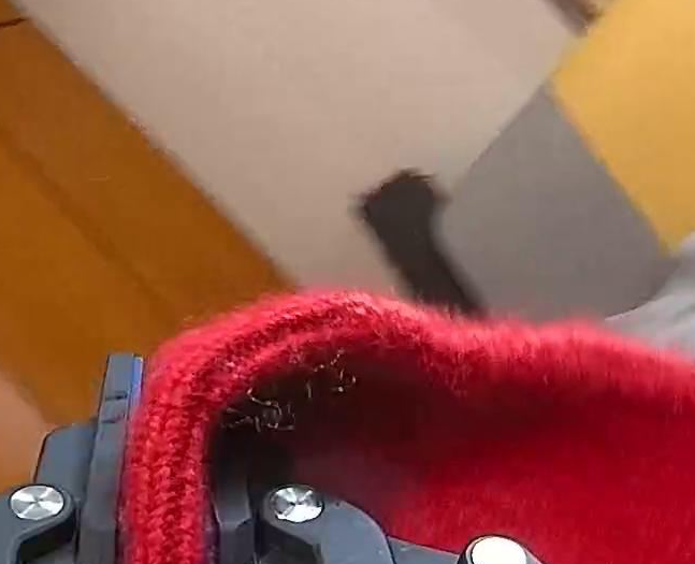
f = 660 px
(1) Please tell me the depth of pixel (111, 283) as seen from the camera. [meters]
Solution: The distance between the lens and pixel (111, 283) is 1.386 meters.
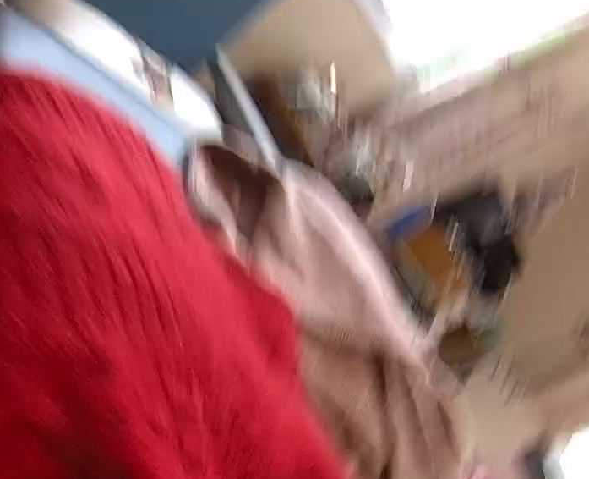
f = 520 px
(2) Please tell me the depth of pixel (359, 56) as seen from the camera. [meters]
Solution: The distance between the lens and pixel (359, 56) is 1.677 meters.
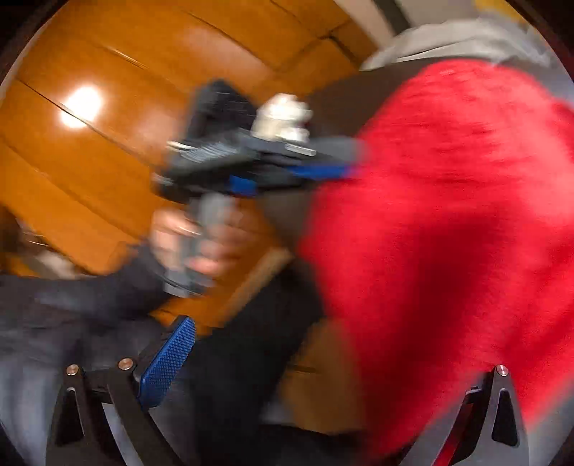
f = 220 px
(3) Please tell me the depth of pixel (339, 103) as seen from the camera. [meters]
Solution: The distance between the lens and pixel (339, 103) is 0.472 meters.
